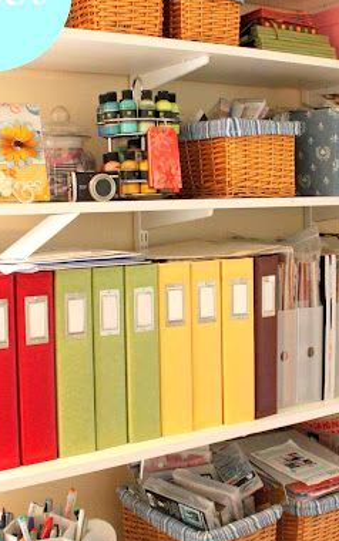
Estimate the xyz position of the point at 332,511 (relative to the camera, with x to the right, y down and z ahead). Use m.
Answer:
(0.37, 0.55, 1.87)

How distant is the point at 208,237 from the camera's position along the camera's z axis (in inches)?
83.5

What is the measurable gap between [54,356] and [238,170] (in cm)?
58

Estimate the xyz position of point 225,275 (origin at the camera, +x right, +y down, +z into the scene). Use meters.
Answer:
(0.12, 0.01, 1.71)

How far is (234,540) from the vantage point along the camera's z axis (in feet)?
5.57

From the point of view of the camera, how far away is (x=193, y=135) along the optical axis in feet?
5.98

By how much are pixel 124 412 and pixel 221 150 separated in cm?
60

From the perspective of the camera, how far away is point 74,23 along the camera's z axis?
162 cm

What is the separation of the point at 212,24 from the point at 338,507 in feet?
3.68

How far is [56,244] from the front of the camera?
6.09ft

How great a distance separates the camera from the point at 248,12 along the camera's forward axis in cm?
204

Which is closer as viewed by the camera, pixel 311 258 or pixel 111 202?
pixel 111 202

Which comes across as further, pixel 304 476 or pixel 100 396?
pixel 304 476

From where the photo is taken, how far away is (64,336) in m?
1.54

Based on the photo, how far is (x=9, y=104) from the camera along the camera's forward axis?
4.96 feet

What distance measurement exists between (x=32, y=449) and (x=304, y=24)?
1200mm

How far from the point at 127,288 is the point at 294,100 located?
0.95 m

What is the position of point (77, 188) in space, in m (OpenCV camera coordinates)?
(-0.18, -0.16, 1.60)

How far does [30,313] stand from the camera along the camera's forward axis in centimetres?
149

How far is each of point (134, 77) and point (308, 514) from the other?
1083 mm

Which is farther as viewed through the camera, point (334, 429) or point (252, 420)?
point (334, 429)
